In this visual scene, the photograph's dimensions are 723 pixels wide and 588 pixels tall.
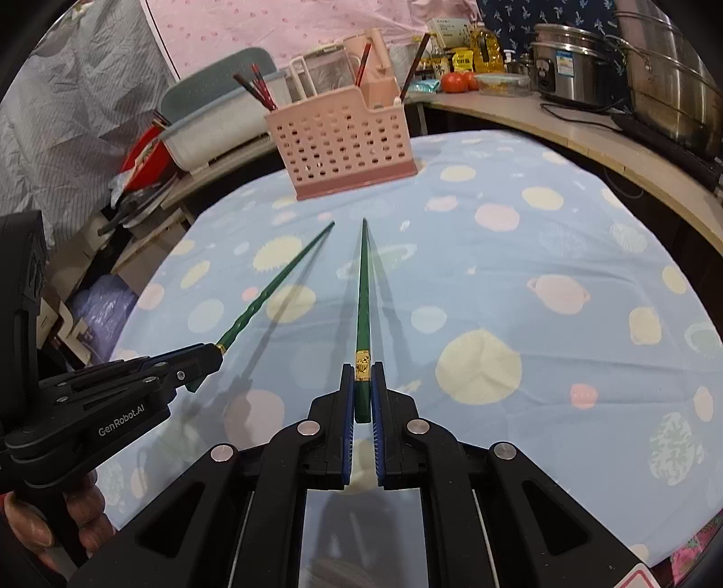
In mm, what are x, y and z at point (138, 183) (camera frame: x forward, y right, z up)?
(622, -727, 391)

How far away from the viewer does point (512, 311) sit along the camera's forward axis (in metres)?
0.176

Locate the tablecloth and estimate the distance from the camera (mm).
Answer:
(520, 294), 183 mm

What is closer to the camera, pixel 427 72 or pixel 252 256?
pixel 252 256

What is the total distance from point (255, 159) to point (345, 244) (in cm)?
53.0

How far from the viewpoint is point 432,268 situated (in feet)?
0.735

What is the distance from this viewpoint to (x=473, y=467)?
6.5 centimetres

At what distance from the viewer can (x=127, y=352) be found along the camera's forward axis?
257 millimetres

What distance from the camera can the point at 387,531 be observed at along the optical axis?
10.7 centimetres

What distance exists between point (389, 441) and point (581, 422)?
12.3 cm

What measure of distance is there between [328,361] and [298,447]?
4.70 inches

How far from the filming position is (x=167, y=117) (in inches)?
22.66

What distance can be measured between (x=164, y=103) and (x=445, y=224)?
0.930 m

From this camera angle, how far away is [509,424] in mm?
128

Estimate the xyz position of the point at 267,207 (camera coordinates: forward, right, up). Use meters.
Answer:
(0.415, -0.154, 0.155)

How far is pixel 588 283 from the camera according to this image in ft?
0.556

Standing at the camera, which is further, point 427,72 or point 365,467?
point 427,72

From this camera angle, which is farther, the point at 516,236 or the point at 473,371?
the point at 516,236
